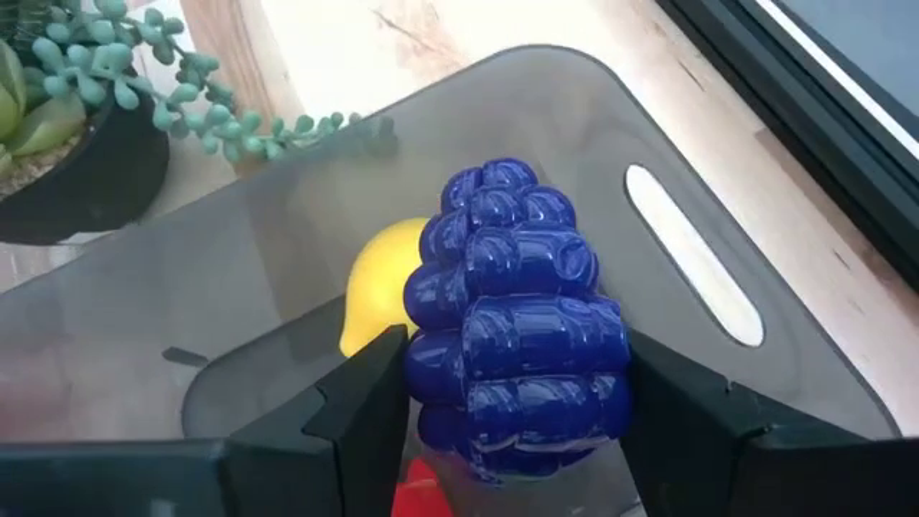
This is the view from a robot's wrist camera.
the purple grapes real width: 39 millimetres
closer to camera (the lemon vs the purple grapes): the purple grapes
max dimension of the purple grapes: 63 millimetres
